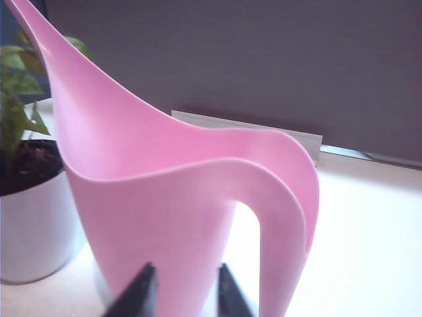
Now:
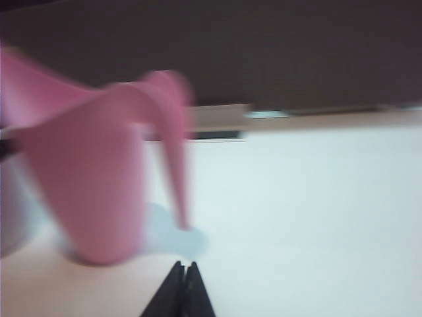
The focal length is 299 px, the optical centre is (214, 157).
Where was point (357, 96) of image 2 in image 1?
out of view
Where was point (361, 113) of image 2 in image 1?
out of view
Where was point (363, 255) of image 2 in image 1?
out of view
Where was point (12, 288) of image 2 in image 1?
out of view
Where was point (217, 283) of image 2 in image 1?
out of view
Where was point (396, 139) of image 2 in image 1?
out of view
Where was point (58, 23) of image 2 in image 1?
[136, 11]
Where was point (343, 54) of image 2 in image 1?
out of view
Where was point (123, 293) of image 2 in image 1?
out of view
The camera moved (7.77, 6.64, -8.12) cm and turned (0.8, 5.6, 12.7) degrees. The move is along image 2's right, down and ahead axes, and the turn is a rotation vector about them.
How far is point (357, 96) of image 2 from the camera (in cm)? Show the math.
In image 1: out of view, so can't triangulate
Estimated depth ≈ 70.9 cm
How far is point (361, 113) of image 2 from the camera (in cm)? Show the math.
In image 1: out of view, so can't triangulate
Estimated depth ≈ 68.8 cm
